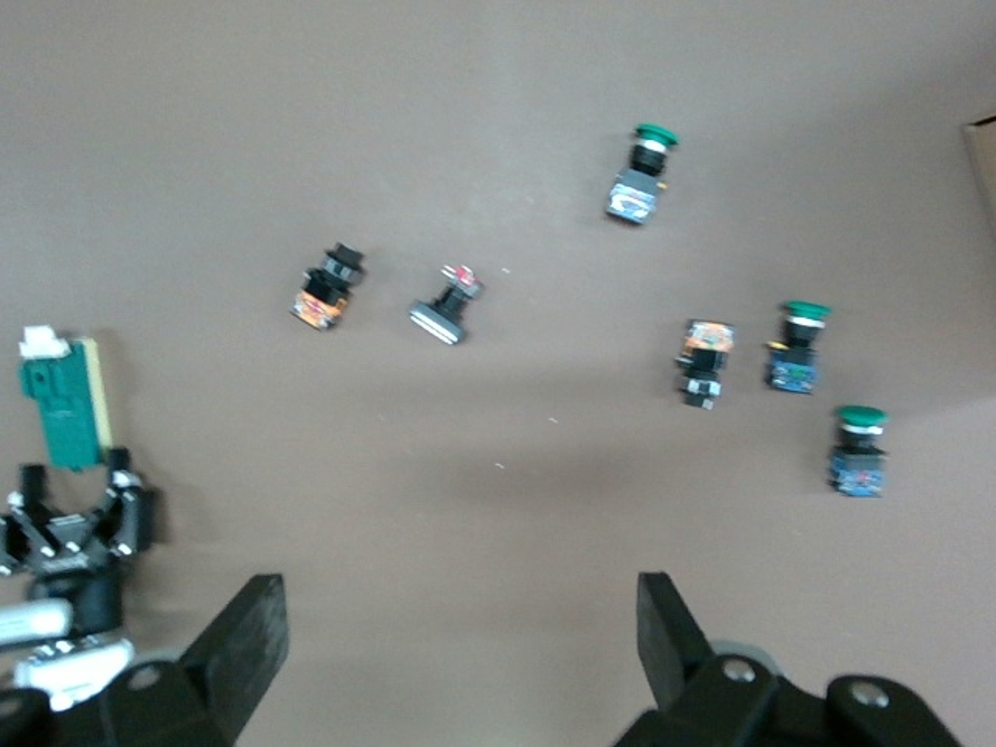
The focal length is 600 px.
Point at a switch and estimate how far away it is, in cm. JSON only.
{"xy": [64, 408], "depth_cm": 55.1}
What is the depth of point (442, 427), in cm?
57.2
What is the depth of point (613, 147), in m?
0.52
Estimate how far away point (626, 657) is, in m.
0.60
